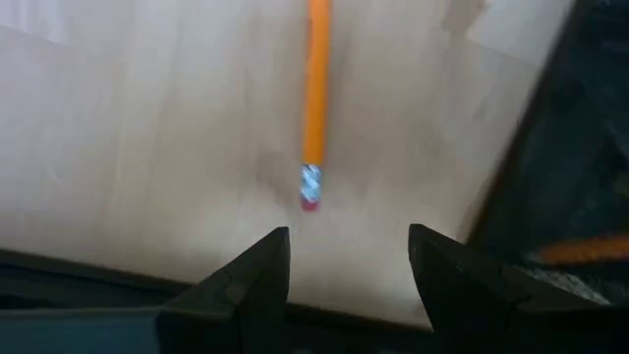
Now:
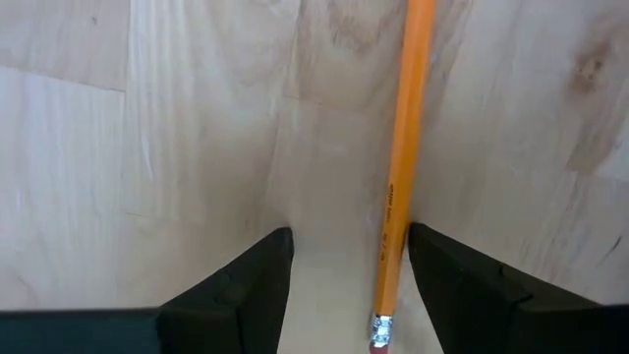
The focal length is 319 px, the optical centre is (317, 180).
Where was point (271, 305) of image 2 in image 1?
on the gripper
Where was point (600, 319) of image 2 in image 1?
on the gripper
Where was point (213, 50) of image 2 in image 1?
out of view
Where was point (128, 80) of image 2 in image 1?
out of view
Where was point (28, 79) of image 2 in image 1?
out of view
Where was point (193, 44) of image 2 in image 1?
out of view
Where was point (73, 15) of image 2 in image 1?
out of view
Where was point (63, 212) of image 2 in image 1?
out of view
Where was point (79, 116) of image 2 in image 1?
out of view
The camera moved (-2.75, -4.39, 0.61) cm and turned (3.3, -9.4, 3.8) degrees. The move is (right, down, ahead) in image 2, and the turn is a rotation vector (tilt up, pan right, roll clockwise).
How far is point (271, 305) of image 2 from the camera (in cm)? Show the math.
Same point in image 1: it moves with the camera, so can't triangulate
Estimated depth ≈ 8.0 cm
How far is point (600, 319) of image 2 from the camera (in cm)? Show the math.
Same point in image 1: it moves with the camera, so can't triangulate
Estimated depth ≈ 4.1 cm
